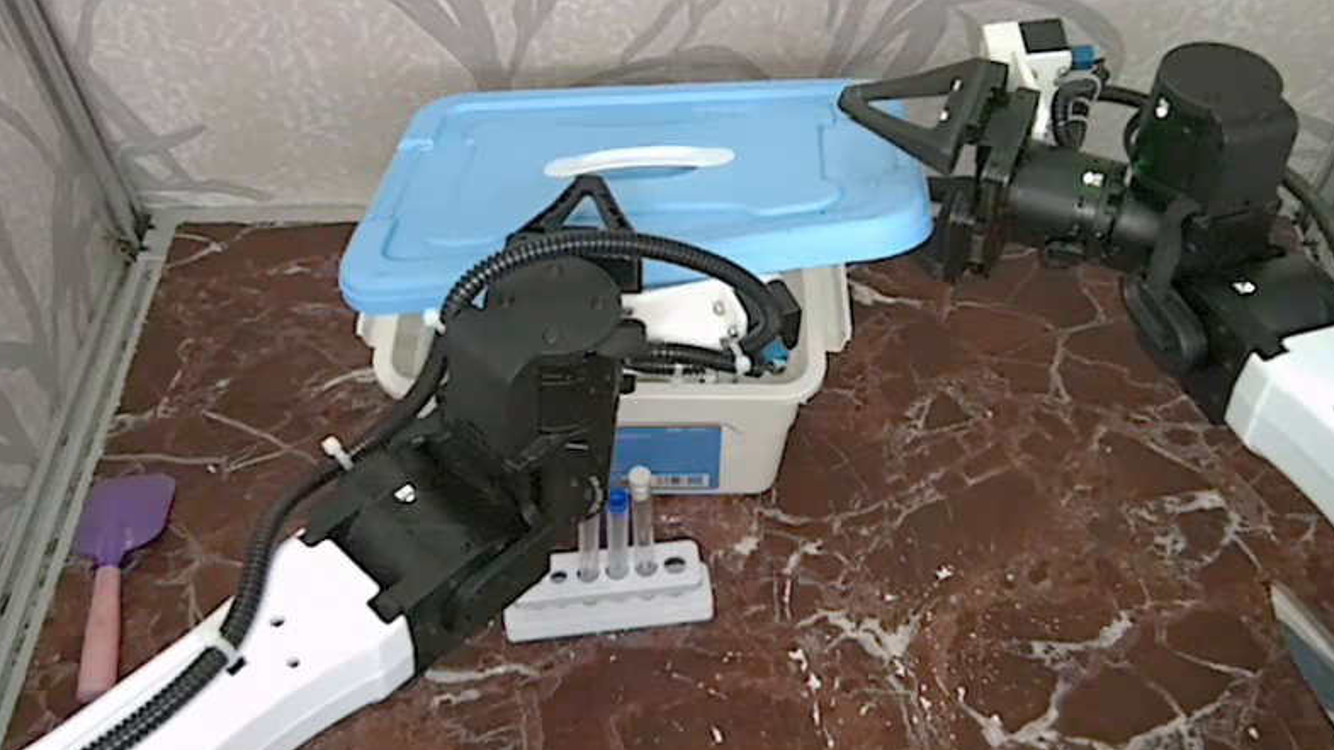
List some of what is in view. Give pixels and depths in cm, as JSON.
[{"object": "test tube cork stopper", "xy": [639, 475], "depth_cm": 86.2}]
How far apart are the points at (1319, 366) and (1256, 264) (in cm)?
7.2
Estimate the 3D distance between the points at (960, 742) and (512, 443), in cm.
54.2
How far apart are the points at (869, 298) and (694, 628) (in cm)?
38.1
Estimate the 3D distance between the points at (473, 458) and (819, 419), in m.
0.61
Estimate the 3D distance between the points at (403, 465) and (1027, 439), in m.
0.69
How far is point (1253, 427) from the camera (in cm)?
58.7
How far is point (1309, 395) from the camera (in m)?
0.56
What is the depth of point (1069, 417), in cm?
109.6
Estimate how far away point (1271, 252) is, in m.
0.64
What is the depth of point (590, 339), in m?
0.50
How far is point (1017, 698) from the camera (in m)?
0.93
